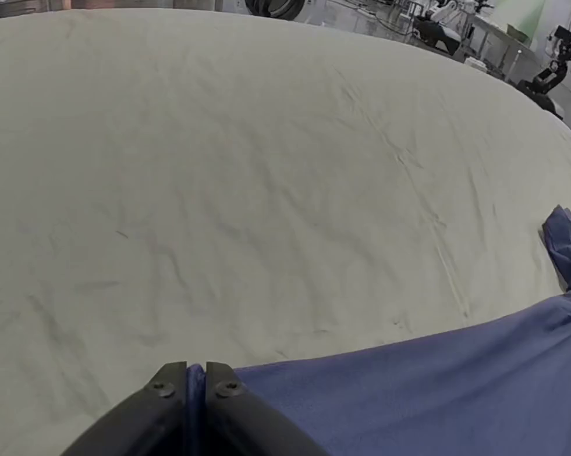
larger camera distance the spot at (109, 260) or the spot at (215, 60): spot at (215, 60)
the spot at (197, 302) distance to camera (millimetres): 189
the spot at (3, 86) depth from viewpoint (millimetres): 289
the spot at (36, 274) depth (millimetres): 163
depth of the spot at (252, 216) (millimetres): 247
